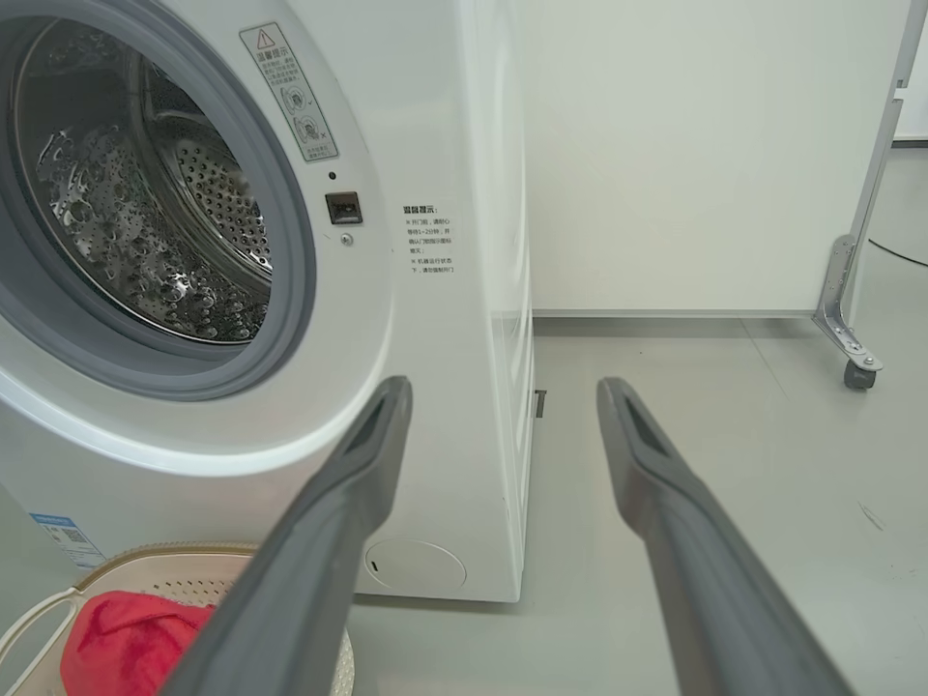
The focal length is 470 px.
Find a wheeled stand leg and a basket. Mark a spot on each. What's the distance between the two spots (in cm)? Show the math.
Wheeled stand leg: at (860, 365), depth ≈ 80.9 cm
Basket: at (187, 573), depth ≈ 49.4 cm
Difference across the image ≈ 100.5 cm
Depth difference = 80.9 − 49.4 = 31.5 cm
Straight-line distance = √(difference across the image² + depth difference²) = √(100.5² + 31.5²) = 105.3 cm
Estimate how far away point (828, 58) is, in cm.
69.3
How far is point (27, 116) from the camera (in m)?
0.414
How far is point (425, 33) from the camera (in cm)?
24.4
